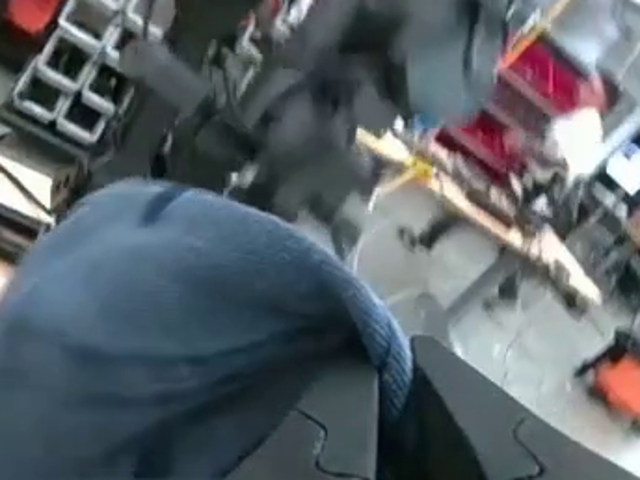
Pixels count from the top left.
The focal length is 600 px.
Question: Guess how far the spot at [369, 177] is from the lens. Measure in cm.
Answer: Approximately 33.5 cm.

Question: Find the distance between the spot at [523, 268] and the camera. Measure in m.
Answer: Depth: 3.264 m.

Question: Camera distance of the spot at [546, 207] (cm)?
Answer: 343.4 cm.

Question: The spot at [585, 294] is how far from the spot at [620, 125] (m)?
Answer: Roughly 3.097 m in a straight line.

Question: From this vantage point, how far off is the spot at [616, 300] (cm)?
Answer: 546.1 cm or so.

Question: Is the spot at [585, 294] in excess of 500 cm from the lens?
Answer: no

